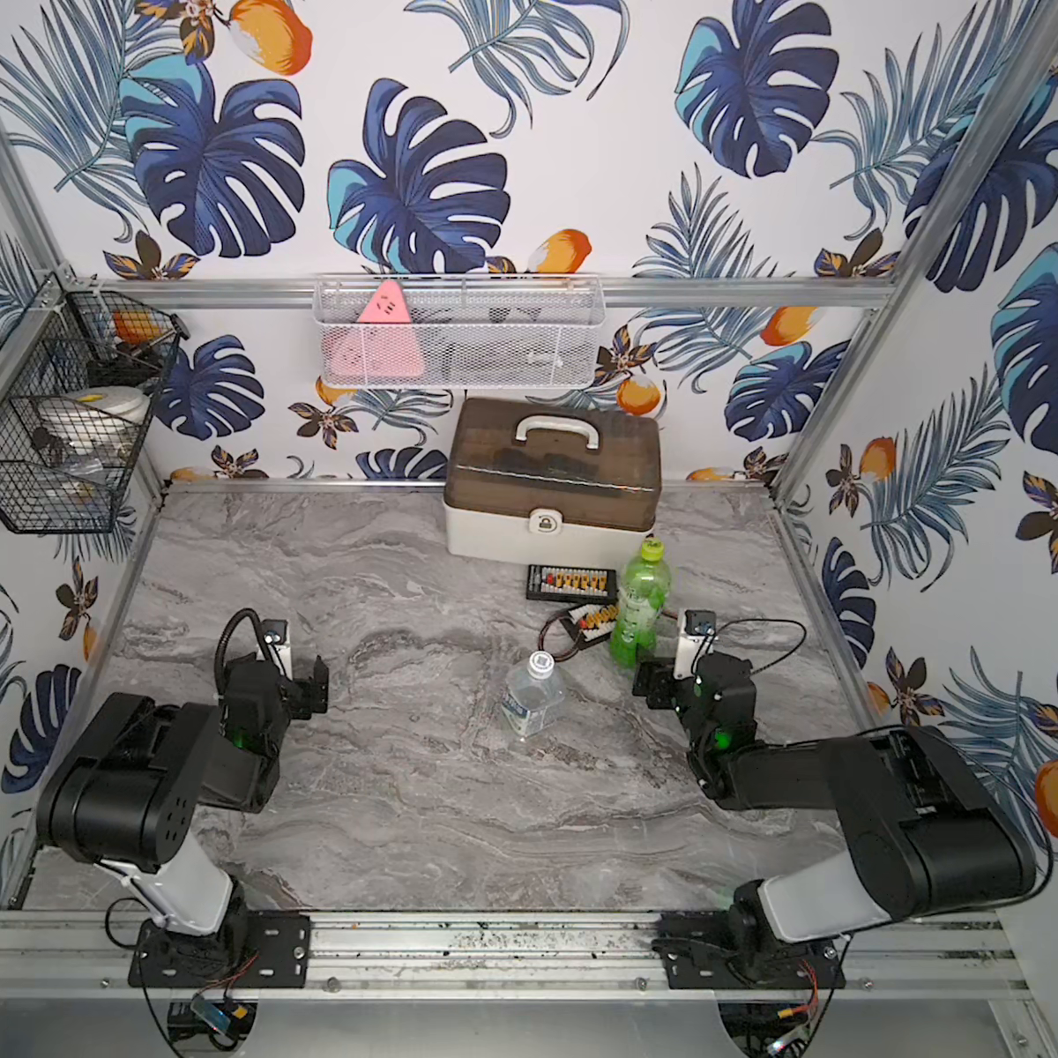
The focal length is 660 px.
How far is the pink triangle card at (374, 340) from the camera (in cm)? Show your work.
Actual span ≈ 11.5 cm
Edges: (370, 296), (378, 383)
Span in pixels = sqrt((378 - 370)^2 + (383 - 296)^2) = 87 px
Depth = focal length * actual span / span in pixels = 660 * 11.5 / 87 = 87.2 cm
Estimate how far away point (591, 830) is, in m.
0.854
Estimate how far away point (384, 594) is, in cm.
108.9
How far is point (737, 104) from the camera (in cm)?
78.6
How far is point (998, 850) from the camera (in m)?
0.452
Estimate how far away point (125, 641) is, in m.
1.029
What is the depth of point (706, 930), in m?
0.770
